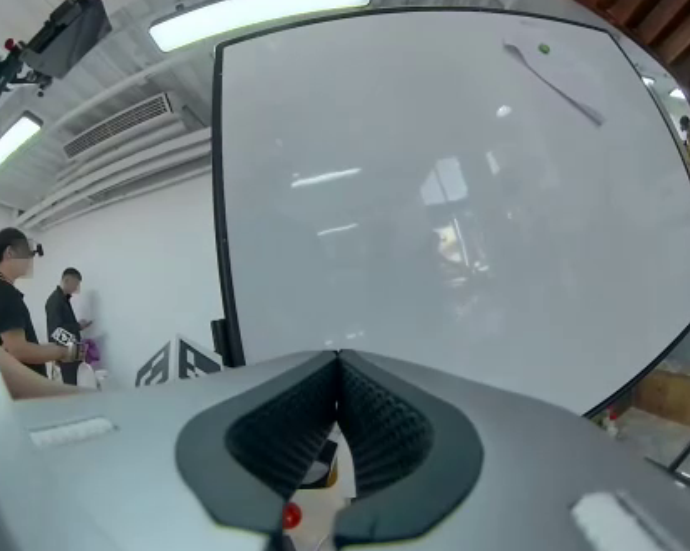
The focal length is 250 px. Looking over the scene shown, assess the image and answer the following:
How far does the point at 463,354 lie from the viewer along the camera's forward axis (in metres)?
0.36

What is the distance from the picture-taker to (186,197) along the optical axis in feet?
7.10

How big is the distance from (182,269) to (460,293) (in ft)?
8.08

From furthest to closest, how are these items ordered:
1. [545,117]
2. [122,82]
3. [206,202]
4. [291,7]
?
[206,202], [122,82], [291,7], [545,117]

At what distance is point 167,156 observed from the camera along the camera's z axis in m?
1.82

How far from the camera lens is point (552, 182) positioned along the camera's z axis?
352 mm

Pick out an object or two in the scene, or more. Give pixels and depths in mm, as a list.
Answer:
- board [468,206]: 357 mm

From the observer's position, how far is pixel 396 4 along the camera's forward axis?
1067mm

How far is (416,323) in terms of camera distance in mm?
357

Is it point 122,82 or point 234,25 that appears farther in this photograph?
point 122,82

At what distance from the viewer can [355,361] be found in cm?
10.3

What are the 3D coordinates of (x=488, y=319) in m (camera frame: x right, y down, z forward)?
(0.213, 0.071, 0.355)

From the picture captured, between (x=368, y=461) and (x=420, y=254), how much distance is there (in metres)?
0.30

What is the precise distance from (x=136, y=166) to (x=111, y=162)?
281mm

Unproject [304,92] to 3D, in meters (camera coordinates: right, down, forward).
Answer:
(-0.070, -0.315, 0.363)

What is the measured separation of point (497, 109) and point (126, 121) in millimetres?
2484

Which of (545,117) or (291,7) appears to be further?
(291,7)

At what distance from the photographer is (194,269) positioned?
84.39 inches
